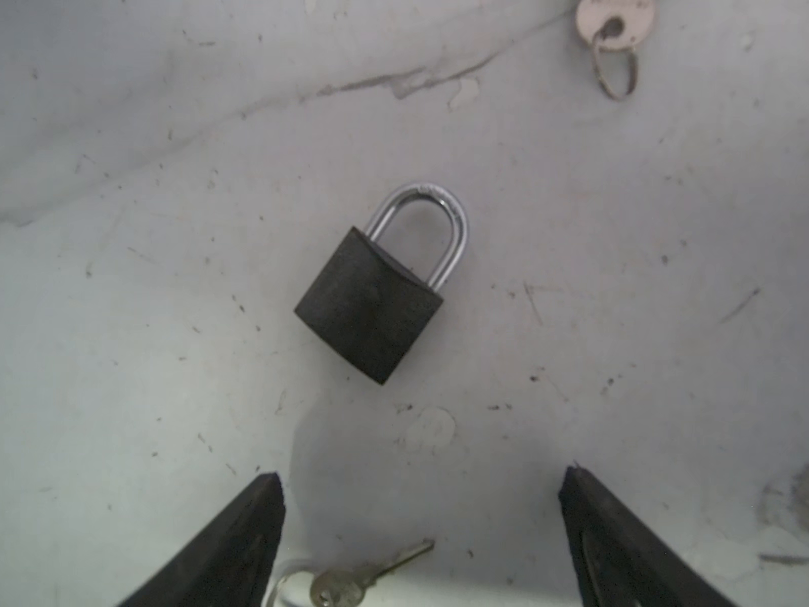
Input: Do you think the padlock is narrow enough for the gripper fingers if they open to 0.01 m?
[A] Yes [B] No
Output: B
Input: From the padlock @ (366, 306), in which camera directions and by how much does the small silver key @ (339, 587) lie? Left/right, up/down, forward/back please.
[A] 0.010 m left; 0.080 m down; 0.013 m forward [B] 0.010 m left; 0.080 m up; 0.013 m forward
Output: A
Input: For moving the steel shackle to the padlock, state the direction in the image: up or down.
[A] up [B] down
Output: B
